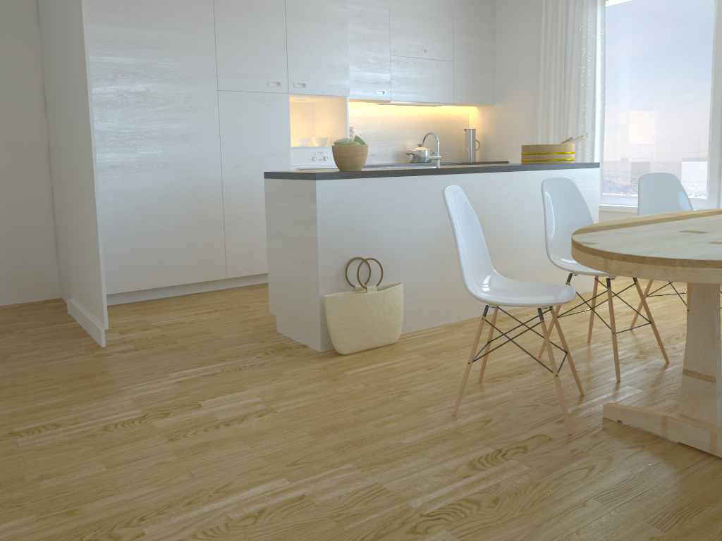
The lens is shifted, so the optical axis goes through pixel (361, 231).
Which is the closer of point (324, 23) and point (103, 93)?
point (103, 93)

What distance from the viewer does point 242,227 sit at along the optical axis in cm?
493

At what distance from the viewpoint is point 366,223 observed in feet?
11.2

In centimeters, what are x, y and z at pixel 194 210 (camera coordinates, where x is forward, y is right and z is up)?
(470, -126, 16)

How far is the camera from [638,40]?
17.7 ft

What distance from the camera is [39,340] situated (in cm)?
364

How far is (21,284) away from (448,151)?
4352mm

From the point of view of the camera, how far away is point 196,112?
464 cm

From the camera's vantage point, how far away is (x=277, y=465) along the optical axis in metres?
2.09

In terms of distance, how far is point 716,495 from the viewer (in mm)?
1858

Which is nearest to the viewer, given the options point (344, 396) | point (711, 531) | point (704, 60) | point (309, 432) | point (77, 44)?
point (711, 531)

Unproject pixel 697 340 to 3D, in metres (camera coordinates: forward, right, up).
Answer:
(2.13, 1.15, -0.37)

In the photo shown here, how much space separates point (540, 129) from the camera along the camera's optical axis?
6147mm

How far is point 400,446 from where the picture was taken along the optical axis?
222 cm

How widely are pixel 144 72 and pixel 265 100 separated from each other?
0.94 m

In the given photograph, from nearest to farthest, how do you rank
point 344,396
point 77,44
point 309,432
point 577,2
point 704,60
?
point 309,432
point 344,396
point 77,44
point 704,60
point 577,2

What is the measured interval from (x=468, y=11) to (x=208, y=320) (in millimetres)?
4217

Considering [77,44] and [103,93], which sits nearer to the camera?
[77,44]

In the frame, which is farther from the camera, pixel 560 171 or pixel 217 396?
pixel 560 171

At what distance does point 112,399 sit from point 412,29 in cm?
450

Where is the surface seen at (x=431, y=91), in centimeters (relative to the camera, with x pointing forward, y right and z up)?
(618, 70, 138)

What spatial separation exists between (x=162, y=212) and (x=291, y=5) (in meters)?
1.95

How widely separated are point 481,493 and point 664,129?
4360 millimetres
